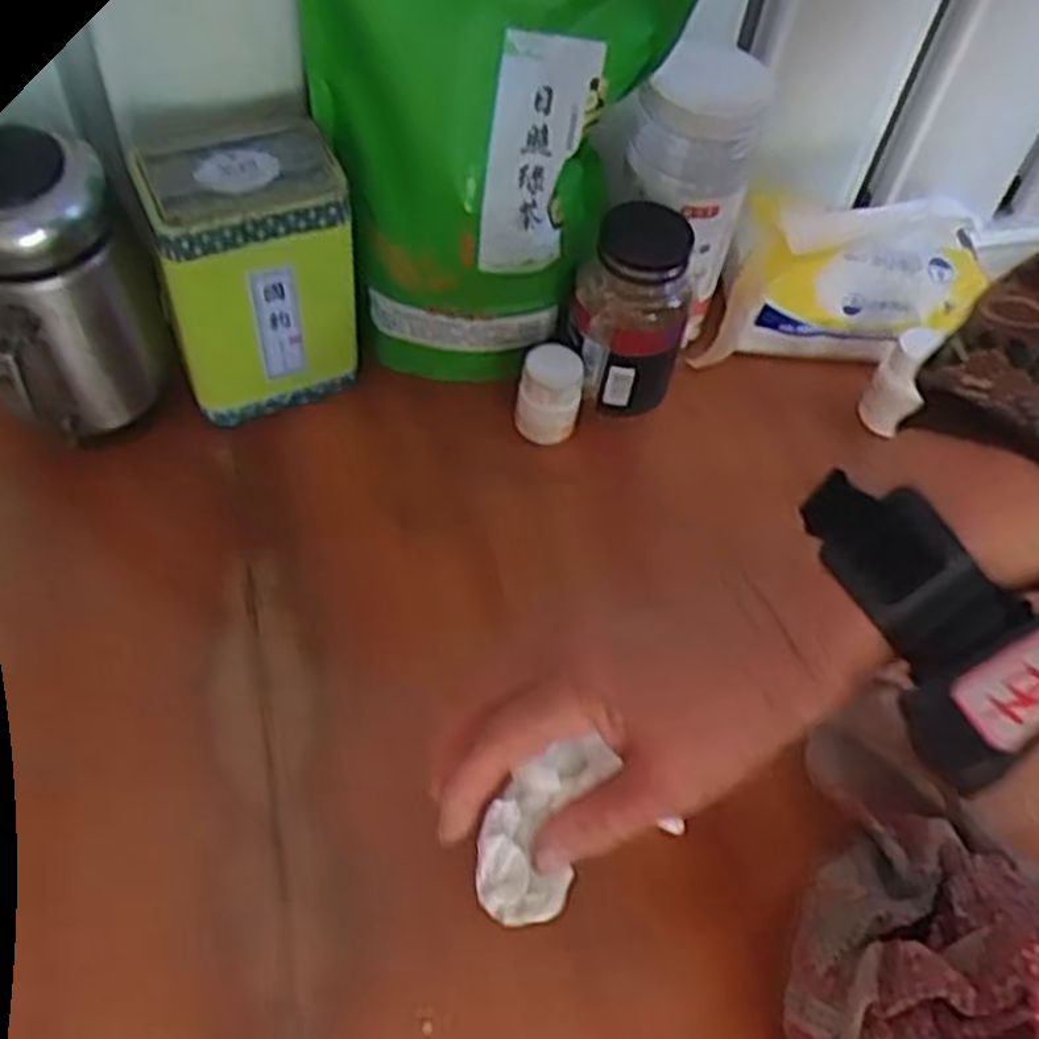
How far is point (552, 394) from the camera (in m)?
0.544
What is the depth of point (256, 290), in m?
0.486
